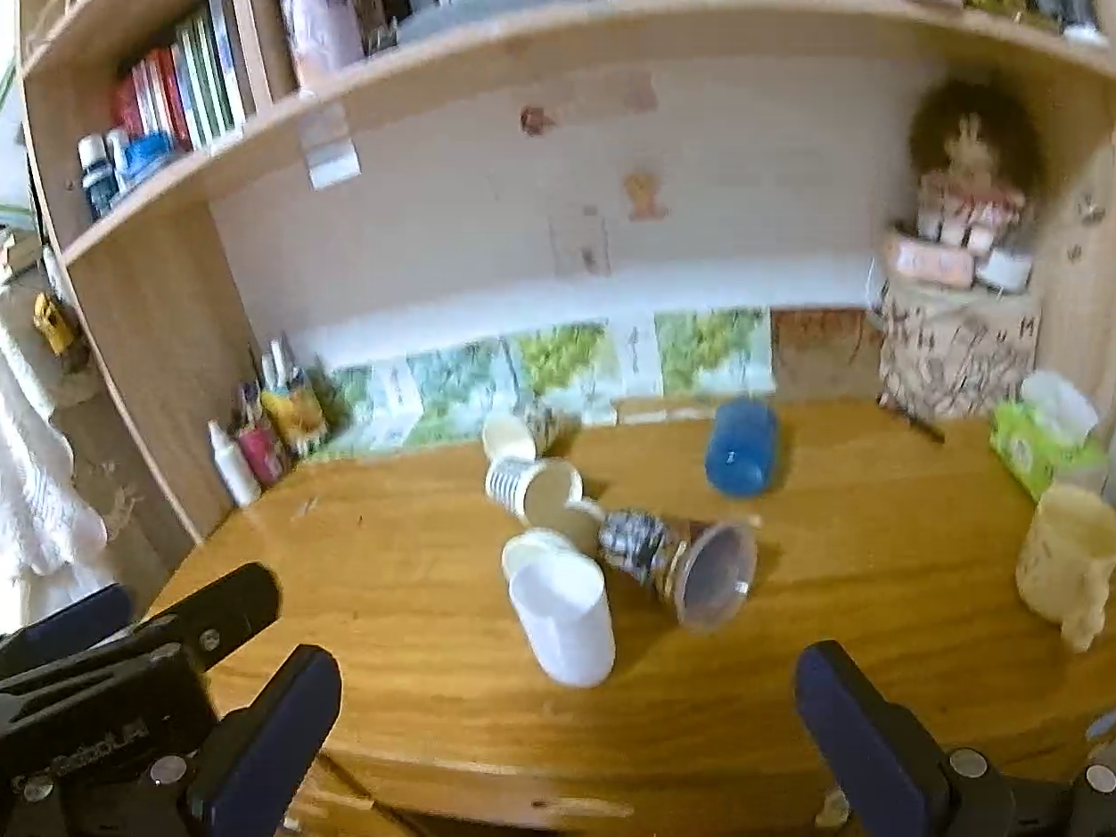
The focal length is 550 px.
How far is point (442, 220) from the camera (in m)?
0.64
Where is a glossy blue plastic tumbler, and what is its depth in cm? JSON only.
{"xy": [747, 428], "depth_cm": 51.8}
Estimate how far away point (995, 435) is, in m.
0.48
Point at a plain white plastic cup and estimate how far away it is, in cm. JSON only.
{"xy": [559, 593], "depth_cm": 36.7}
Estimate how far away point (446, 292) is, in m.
0.70
